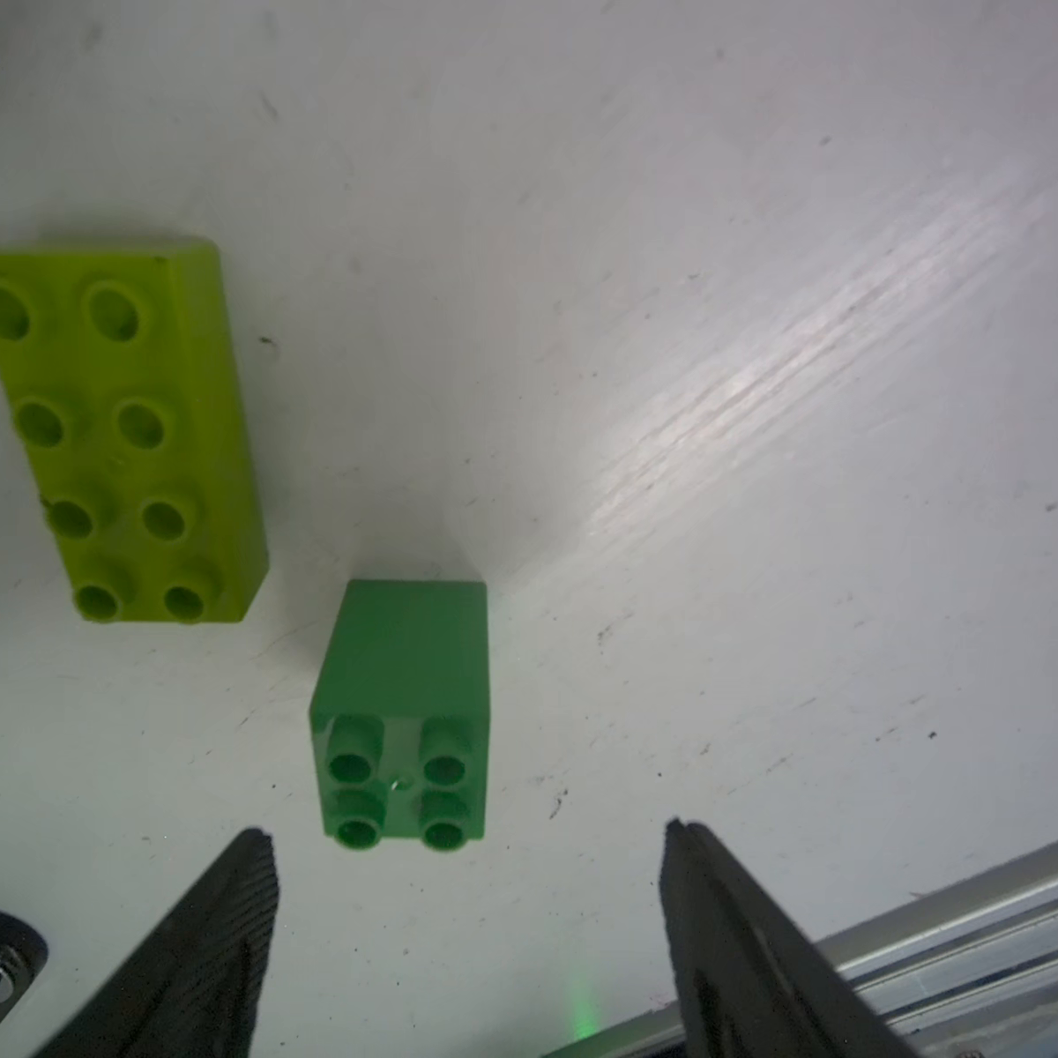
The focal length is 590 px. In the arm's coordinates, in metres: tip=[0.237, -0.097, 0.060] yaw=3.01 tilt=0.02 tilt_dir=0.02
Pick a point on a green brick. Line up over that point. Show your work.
Green brick: pixel (102, 324)
Spot straight below the gripper: (480, 786)
Offset right in the picture ≈ -0.057 m
Offset up in the picture ≈ 0.072 m
Picture right, in the arm's axes = (cos(yaw), sin(yaw)) = (cos(3.01), sin(3.01)) = (-0.991, 0.131)
Picture up, in the arm's axes = (-sin(yaw), cos(yaw)) = (-0.131, -0.991)
Move = offset right × picture right + offset up × picture up = -0.057 × (-0.991, 0.131) + 0.072 × (-0.131, -0.991) = (0.047, -0.079) m
Target = tip + move = (0.237, -0.097) + (0.047, -0.079) = (0.284, -0.176) m
Distance to move = √(0.047² + (-0.079)²) = 0.092 m
Already lined up (within 0.02 m)? 0.092 ≥ 0.02, so no
